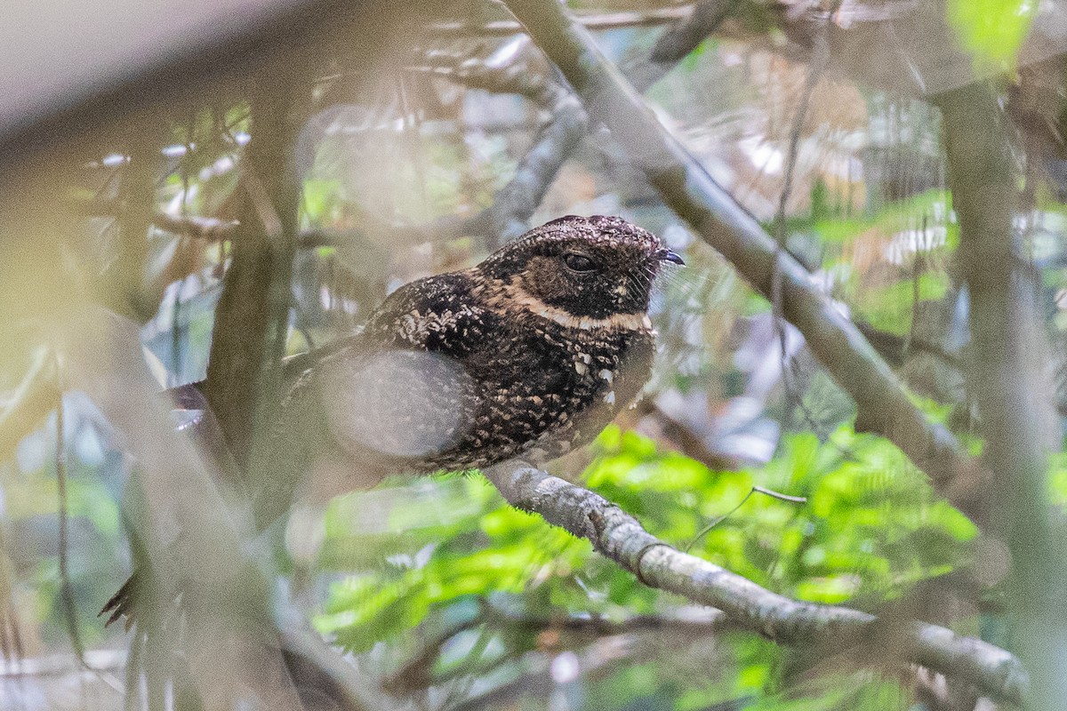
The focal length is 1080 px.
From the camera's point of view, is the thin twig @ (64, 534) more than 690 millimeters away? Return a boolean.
false
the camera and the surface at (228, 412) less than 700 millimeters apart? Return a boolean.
true
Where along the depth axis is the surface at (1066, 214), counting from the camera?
377 millimeters
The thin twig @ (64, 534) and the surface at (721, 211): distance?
285 millimeters
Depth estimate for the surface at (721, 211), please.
408 millimeters
